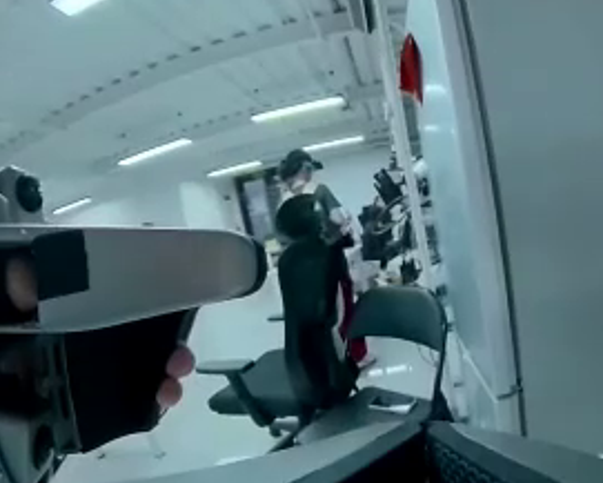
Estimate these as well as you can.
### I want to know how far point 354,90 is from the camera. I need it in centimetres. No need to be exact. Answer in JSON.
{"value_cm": 376}

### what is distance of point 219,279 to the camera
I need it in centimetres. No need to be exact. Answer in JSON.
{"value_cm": 13}

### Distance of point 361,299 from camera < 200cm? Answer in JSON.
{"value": true}

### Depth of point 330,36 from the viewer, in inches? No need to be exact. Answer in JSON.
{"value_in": 114}

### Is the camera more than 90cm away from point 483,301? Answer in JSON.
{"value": false}

